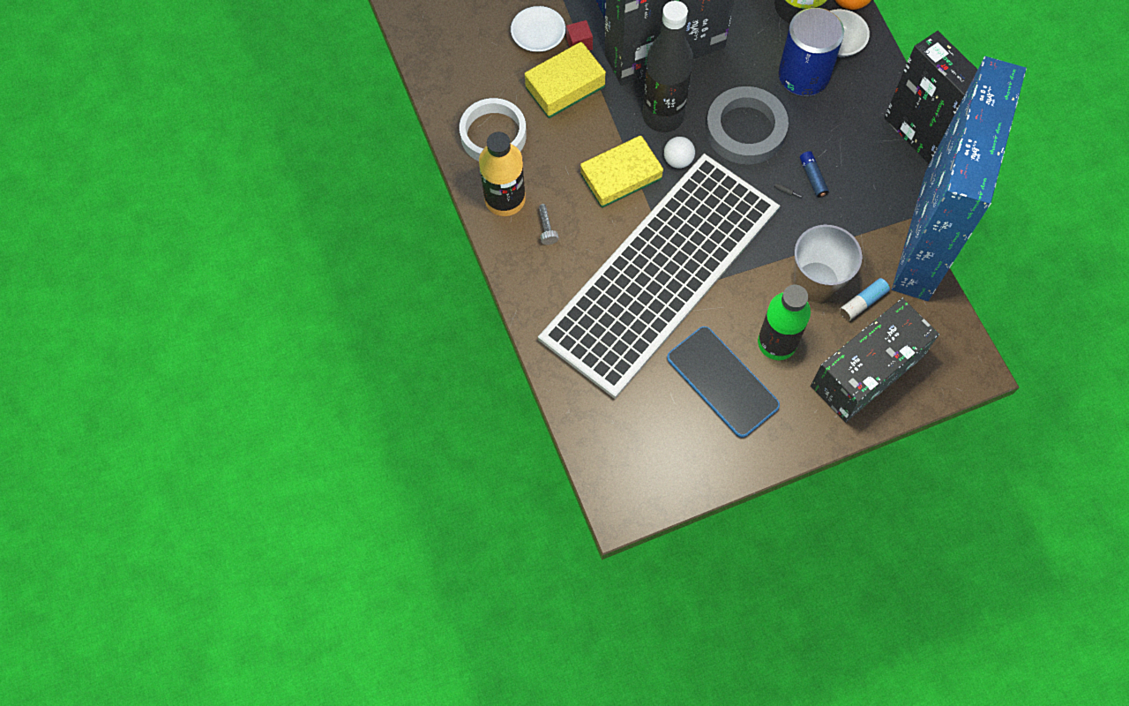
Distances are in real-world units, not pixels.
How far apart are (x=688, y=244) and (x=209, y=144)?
1.379 metres

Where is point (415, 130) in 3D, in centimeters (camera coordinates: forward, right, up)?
(260.7, -32.0, 47.9)

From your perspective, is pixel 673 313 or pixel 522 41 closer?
pixel 673 313

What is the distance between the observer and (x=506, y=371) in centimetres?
239.6

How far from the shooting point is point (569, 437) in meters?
1.546

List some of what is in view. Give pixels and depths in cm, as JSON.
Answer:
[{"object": "battery", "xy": [864, 299], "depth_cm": 159.0}, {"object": "box", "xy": [873, 359], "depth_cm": 149.6}]

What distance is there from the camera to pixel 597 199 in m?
1.664

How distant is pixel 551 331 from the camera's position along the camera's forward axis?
158.2cm

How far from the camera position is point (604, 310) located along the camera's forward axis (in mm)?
1596

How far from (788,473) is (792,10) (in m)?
0.687

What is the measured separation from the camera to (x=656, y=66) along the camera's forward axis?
62.33 inches

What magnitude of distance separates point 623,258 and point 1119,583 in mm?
1246

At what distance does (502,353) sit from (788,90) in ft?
2.938

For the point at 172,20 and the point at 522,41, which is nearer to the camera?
the point at 522,41

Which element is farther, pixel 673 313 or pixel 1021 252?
pixel 1021 252

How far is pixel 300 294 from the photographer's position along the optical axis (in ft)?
8.088

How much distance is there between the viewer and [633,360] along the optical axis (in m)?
1.565

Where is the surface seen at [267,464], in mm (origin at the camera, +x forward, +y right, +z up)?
(2331, -570, -214)
